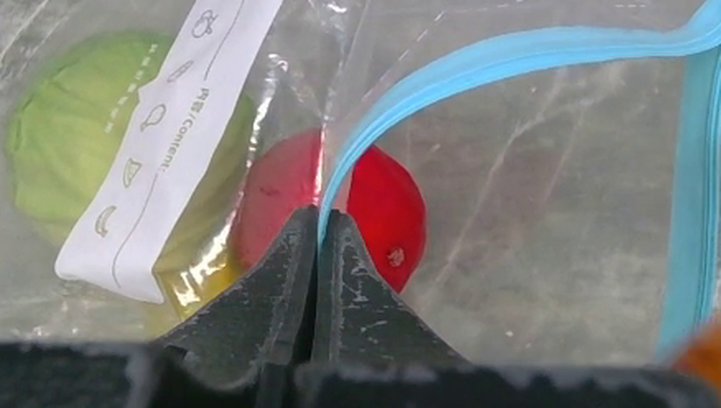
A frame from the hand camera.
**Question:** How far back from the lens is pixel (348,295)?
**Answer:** Along the camera's viewing axis, pixel (348,295) is 10 cm out.

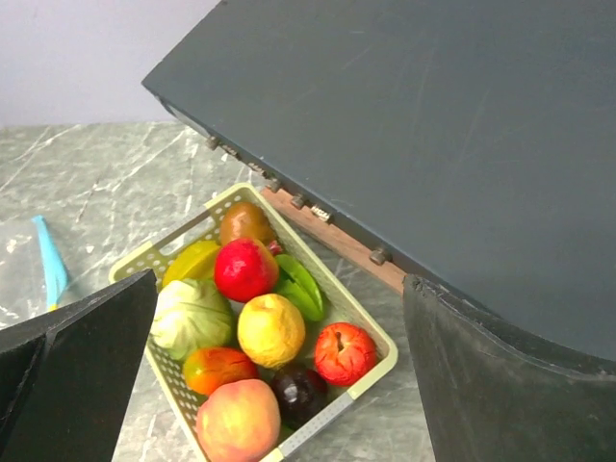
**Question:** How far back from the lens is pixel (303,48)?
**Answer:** Along the camera's viewing axis, pixel (303,48) is 31 cm out.

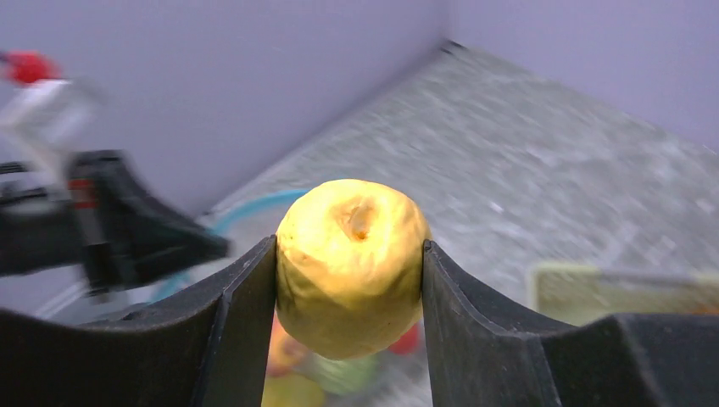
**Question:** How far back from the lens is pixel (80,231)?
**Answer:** Along the camera's viewing axis, pixel (80,231) is 25 cm out.

